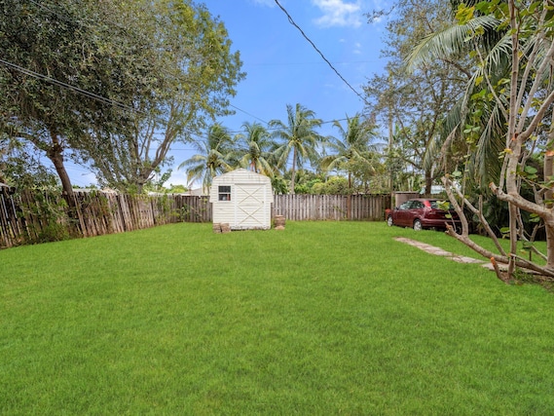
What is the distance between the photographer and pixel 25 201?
304 inches

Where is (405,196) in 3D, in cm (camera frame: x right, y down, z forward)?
(634, -57, 1480)

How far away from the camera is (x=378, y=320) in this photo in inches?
117

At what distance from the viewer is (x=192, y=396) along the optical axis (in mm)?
1809

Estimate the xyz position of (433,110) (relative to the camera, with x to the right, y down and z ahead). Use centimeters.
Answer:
(593, -368, 1136)

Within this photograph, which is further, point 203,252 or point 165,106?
point 165,106

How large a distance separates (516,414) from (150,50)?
10.4m

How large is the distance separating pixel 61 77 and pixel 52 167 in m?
2.97

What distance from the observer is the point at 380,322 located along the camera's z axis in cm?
290

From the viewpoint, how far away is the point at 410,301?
3501mm

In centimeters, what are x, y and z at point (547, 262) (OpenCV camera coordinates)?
(384, 78, 428)

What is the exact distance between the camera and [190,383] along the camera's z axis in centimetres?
193

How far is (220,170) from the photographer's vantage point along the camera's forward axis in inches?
947

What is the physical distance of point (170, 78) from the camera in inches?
379

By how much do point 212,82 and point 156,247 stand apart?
1146cm

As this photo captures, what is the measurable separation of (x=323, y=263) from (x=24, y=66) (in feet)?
26.1

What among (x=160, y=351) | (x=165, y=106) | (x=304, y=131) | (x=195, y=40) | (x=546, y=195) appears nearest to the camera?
(x=160, y=351)

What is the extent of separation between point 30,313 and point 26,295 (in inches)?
29.8

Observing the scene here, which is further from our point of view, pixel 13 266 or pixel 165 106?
pixel 165 106

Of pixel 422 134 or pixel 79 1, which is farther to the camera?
pixel 422 134

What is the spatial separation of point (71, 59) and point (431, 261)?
9.17 m

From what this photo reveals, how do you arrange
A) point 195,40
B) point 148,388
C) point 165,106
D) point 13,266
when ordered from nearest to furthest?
point 148,388
point 13,266
point 165,106
point 195,40

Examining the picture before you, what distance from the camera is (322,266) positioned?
5200 millimetres
